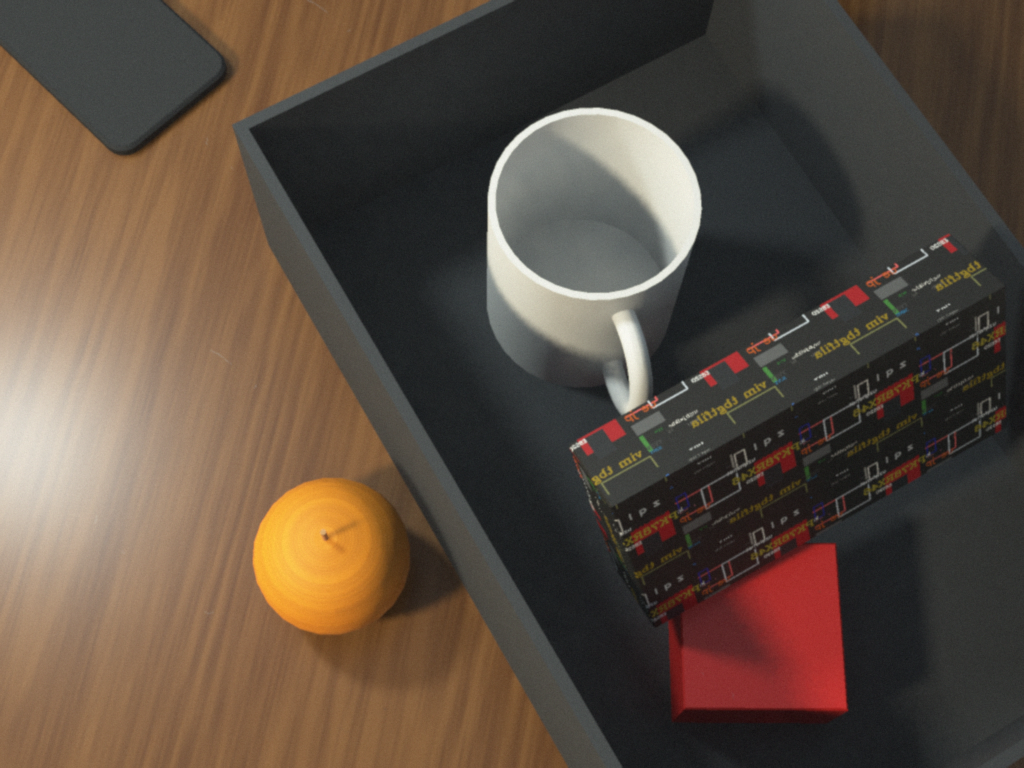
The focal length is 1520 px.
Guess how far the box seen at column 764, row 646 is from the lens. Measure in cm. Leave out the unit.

64.8

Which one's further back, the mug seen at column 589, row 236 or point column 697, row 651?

mug seen at column 589, row 236

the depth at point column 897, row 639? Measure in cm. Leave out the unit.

69.3

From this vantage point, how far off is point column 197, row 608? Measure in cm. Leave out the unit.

69.4

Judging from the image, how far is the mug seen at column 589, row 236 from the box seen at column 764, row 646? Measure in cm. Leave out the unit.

22.5

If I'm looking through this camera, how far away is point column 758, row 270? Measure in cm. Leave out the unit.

75.5

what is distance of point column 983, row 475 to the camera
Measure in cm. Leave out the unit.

72.1

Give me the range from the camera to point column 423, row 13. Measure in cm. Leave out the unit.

80.5

